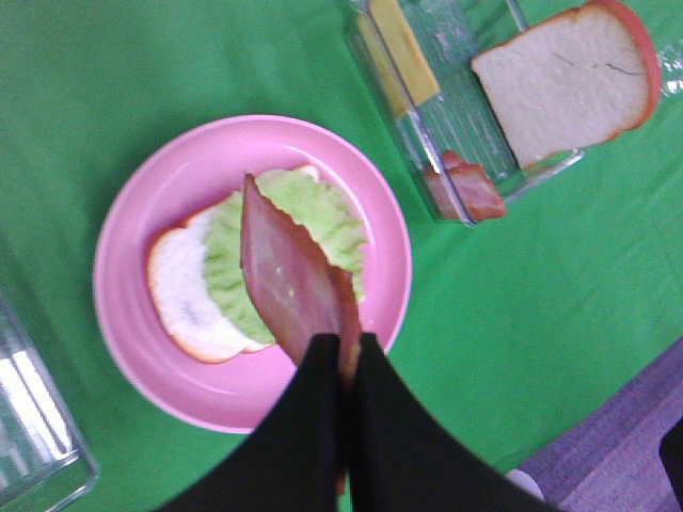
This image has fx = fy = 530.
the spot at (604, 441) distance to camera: 1.353 m
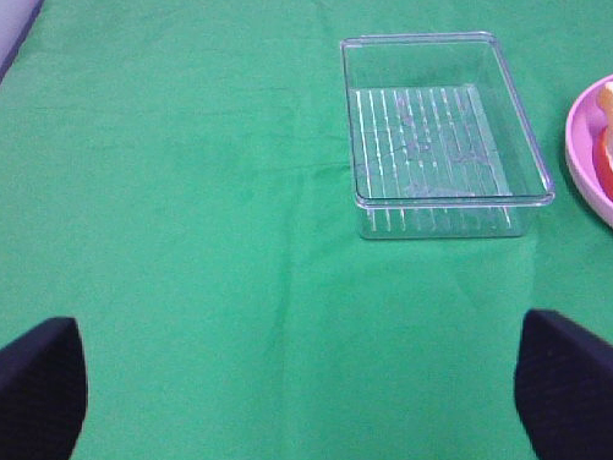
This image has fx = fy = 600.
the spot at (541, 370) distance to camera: 0.113 m
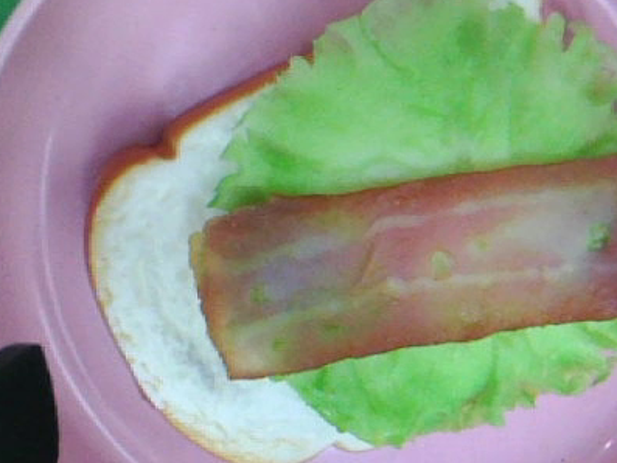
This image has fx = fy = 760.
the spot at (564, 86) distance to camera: 0.183 m
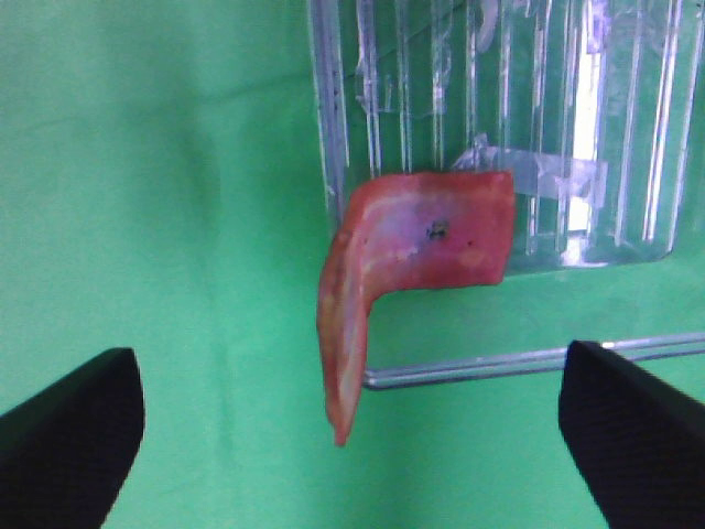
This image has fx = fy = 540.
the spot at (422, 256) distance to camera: 0.193 m
